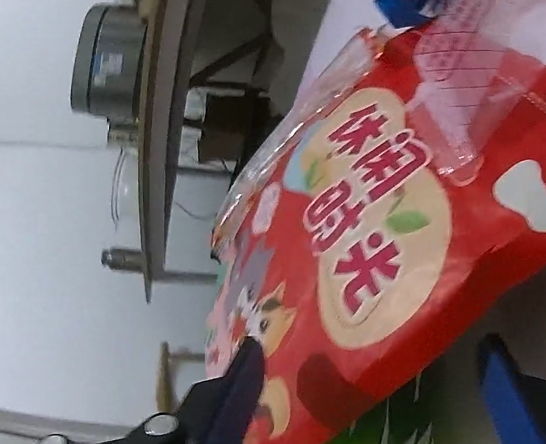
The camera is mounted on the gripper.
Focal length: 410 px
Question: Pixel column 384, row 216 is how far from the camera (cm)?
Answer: 12.3 centimeters.

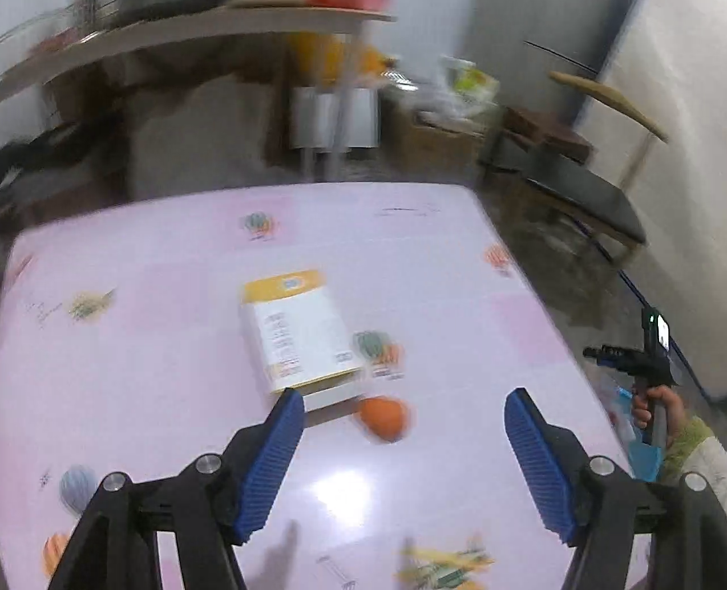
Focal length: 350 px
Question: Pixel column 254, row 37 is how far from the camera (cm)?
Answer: 113.3 centimeters.

